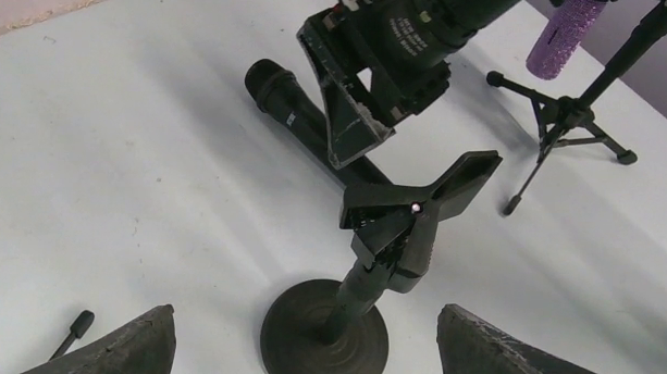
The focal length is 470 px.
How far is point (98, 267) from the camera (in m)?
0.404
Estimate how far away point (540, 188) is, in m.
0.517
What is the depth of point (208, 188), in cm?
45.4
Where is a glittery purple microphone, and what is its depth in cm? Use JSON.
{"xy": [563, 36], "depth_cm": 46.1}
